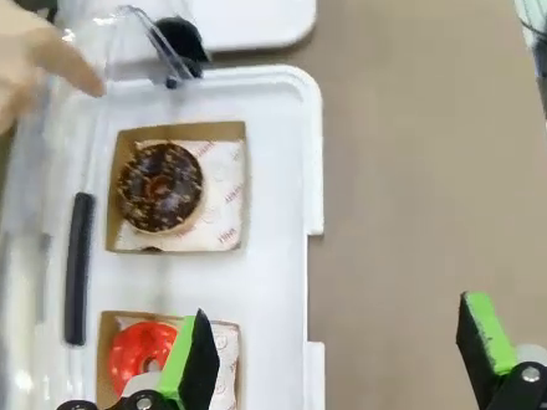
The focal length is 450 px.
Query: From where this photo was taken, how far away is the chocolate donut at <159, 183>?
Result: 43.5 centimeters
Query: Camera distance of the red donut at <141, 357>?
Result: 39.4 centimeters
Query: Let me know the depth of the spot at pixel <255, 182>.
Result: 45.0 centimeters
Query: how far away is the spot at pixel <475, 13> from the camera in this shot
Result: 47.2 centimeters
Query: how far away is the spot at pixel <221, 297> from the camera in this shot
Result: 42.8 centimeters
Query: How much distance lies between the chocolate donut at <159, 183> and the red donut at <141, 357>, point to point?
Result: 16.9 centimeters
Query: Given the spot at pixel <77, 204> and the spot at pixel <336, 389>, return the one closer to the camera.
Result: The spot at pixel <77, 204>
